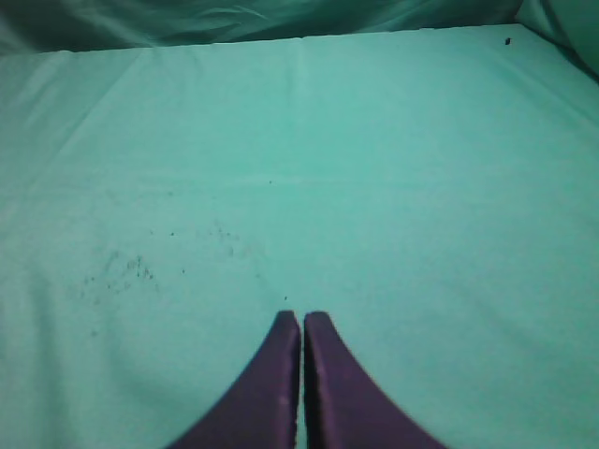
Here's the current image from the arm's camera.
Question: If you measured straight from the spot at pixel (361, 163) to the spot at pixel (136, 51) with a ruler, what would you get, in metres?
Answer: 0.439 metres

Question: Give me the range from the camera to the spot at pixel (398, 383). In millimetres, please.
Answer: 247 millimetres

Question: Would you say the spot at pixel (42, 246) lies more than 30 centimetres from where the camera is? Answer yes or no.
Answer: yes

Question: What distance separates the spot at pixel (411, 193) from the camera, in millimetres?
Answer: 364 millimetres

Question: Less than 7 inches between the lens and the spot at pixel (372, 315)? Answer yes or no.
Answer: no

